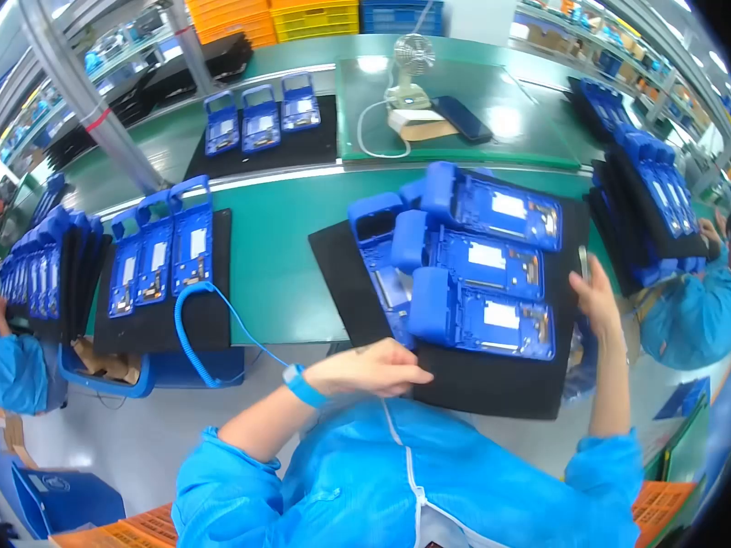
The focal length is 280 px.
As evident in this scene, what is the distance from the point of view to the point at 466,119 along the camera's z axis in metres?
0.51

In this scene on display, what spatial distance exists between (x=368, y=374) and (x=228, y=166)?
49.2 cm

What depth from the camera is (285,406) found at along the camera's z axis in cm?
28.4

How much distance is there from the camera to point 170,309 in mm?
391

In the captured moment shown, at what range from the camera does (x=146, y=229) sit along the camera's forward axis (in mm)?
427

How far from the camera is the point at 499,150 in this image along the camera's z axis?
51.6 cm

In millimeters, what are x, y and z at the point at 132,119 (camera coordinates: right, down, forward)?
(-897, -604, 681)

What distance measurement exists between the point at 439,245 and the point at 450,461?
28.0 cm

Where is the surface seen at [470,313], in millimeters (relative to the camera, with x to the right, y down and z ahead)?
(131, 49, 330)

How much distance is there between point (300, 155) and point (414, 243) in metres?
0.33

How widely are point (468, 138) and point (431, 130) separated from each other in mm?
79

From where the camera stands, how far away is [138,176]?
1.327ft

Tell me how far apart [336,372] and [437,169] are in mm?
277

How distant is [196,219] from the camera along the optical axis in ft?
1.44

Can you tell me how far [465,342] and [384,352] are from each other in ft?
0.32

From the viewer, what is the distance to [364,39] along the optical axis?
1.43 meters

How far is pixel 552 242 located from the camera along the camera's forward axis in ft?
1.16

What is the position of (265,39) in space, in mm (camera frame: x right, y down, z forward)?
(-539, -1327, 1098)
